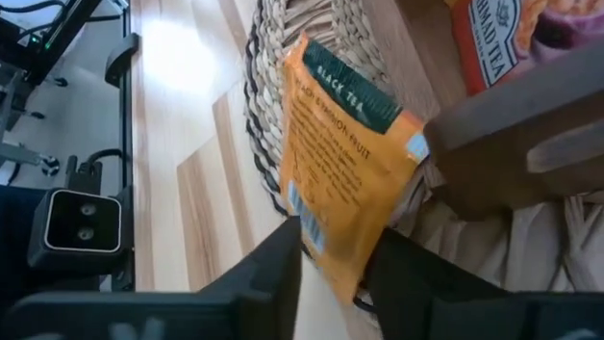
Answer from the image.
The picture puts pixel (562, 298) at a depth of 3.5 cm.
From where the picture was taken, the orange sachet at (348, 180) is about 8.4 cm away.
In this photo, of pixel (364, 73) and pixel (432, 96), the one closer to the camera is pixel (432, 96).
